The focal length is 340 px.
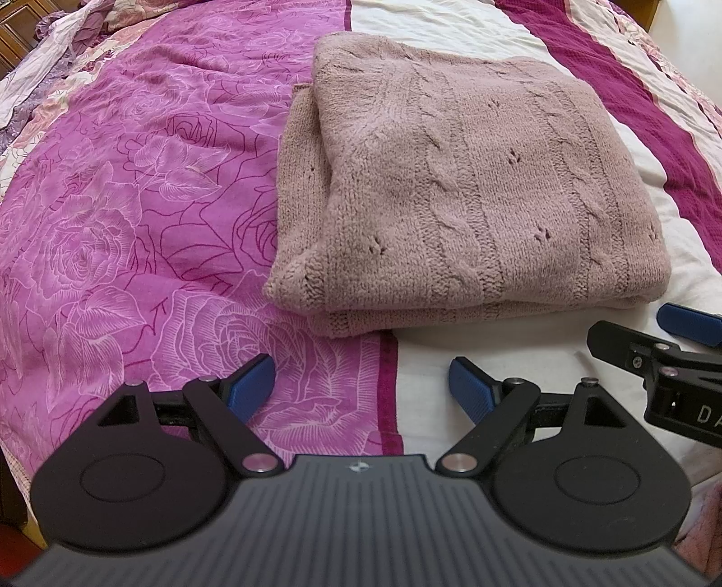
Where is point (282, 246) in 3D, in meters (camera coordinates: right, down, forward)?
(-0.038, -0.018, 0.161)

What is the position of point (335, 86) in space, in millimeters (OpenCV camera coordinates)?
(-16, -121, 183)

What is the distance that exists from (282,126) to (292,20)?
30.3 centimetres

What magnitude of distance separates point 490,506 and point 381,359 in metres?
0.112

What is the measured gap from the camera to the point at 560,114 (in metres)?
0.178

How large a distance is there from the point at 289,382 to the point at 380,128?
0.137 meters

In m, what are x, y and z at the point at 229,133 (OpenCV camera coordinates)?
(-0.104, -0.118, 0.234)

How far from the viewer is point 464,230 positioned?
15.7 cm

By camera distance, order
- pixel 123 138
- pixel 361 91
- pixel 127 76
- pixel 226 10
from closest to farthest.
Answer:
1. pixel 361 91
2. pixel 123 138
3. pixel 127 76
4. pixel 226 10

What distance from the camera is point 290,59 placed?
0.306 meters

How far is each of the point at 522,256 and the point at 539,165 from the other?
67 millimetres

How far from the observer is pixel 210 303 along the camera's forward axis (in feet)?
0.553

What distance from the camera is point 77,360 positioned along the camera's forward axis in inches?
5.55

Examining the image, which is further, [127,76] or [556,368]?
[127,76]

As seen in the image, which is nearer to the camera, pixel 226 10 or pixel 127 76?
pixel 127 76

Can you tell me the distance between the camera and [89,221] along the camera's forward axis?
203 mm

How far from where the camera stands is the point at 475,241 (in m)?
0.154

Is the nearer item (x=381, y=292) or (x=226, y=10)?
(x=381, y=292)

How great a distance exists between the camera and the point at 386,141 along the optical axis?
0.536 ft

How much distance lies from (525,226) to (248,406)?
0.149 meters

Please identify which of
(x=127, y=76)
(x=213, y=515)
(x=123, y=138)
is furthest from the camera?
(x=127, y=76)

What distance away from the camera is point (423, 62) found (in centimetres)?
23.6

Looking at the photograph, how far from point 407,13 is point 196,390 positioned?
54.4cm
